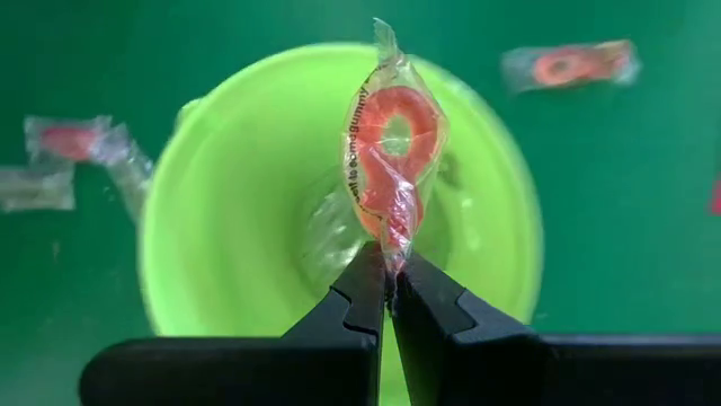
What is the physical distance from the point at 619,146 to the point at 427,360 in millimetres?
222

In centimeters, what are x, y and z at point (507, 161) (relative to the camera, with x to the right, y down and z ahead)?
(5.1, -1.3, 12.4)

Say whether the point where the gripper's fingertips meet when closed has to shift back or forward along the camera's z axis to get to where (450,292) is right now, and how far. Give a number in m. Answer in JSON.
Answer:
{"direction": "back", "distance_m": 0.036}

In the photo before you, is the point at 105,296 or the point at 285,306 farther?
the point at 105,296

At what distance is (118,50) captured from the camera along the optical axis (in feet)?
0.97

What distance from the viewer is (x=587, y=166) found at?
8.81 inches

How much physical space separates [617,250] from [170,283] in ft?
0.79

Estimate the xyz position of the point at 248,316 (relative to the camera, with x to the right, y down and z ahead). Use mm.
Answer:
(-54, 56, 179)

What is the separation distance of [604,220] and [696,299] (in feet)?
0.21

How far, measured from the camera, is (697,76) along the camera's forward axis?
218mm

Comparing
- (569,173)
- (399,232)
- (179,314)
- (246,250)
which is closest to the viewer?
(399,232)

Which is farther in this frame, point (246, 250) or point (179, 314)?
point (246, 250)

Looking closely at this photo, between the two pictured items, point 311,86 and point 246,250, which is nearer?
point 311,86

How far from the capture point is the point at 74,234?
0.28 meters

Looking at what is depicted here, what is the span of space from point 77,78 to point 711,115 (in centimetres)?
45.2

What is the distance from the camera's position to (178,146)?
146 mm

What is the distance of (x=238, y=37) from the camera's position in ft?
0.91

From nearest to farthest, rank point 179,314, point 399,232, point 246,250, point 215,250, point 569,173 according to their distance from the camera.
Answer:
point 399,232, point 179,314, point 215,250, point 246,250, point 569,173

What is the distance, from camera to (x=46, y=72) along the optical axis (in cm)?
30.5

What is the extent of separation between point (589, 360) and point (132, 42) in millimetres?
359

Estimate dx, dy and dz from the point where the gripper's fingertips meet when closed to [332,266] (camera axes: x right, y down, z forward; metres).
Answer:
(-0.026, 0.023, 0.124)

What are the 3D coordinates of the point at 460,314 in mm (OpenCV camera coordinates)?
(18, 20, 65)

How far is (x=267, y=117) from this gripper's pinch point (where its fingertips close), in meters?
0.10

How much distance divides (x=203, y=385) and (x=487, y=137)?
120 mm

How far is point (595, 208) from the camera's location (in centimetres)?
22.1

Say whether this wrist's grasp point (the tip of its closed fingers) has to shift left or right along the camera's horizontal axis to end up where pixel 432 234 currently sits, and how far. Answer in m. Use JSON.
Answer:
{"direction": "right", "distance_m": 0.035}

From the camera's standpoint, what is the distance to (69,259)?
284 millimetres
